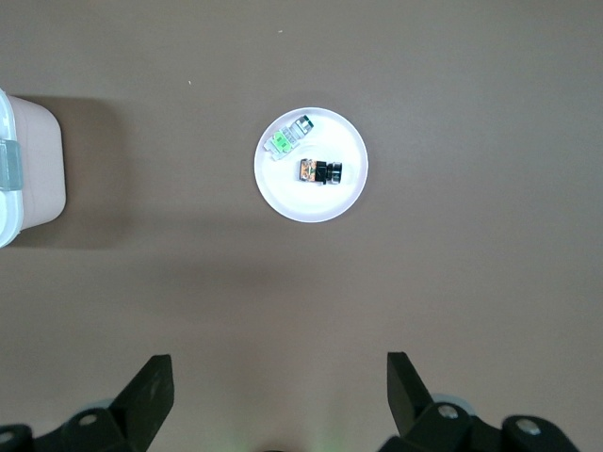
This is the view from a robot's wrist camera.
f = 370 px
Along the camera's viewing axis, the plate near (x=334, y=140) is 60 centimetres out.
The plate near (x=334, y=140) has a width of 18 centimetres.
